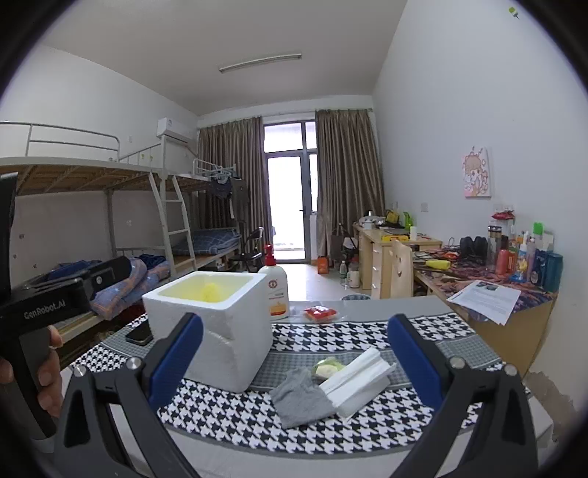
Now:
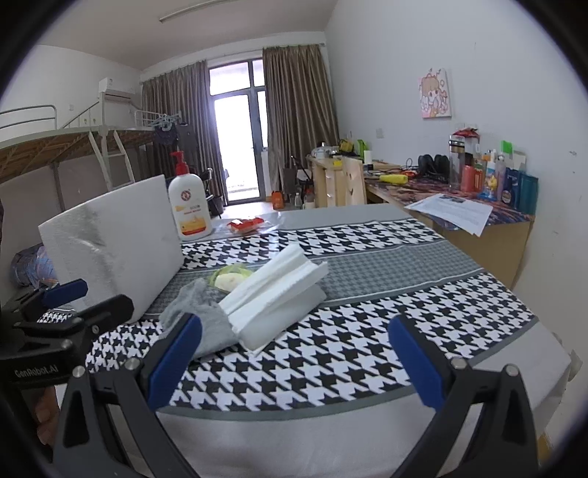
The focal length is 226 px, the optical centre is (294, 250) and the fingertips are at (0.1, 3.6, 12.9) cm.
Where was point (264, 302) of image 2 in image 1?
[355, 389]
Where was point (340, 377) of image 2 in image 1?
[399, 433]
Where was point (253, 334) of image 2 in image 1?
[346, 408]
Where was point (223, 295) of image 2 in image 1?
[322, 380]
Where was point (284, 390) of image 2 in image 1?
[367, 441]
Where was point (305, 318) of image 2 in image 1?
[377, 397]
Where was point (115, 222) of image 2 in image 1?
[242, 323]
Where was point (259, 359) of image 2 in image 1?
[349, 423]
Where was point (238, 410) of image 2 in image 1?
[338, 453]
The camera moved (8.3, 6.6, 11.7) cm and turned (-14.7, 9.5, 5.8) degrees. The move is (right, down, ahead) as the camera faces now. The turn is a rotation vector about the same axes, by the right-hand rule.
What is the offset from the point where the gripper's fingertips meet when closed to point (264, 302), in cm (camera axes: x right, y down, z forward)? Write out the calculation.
Match in image 1: (355, 389)
Lens distortion: too large to triangulate
Depth by eye ≈ 21.7 cm
Right of the camera = (x - centre x) * depth / focal length = (264 - 294) * 21.7 / 226 = -2.9 cm
Down from the camera = (y - centre y) * depth / focal length = (302 - 250) * 21.7 / 226 = 5.0 cm
From the fingertips = (right, down, depth) - fingertips = (-2.9, 5.0, 21.7) - (0.1, 3.6, 12.9) = (-3.0, 1.4, 8.8) cm
Between the fingers? no
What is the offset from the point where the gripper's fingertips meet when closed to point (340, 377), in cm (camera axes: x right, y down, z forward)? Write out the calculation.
Match in image 1: (399, 433)
Lens distortion: too large to triangulate
Depth by eye ≈ 16.1 cm
Right of the camera ≈ 3.7 cm
Down from the camera ≈ 10.3 cm
From the fingertips = (right, down, depth) - fingertips = (3.7, 10.3, 16.1) - (0.1, 3.6, 12.9) = (3.6, 6.7, 3.2) cm
Between the fingers? no
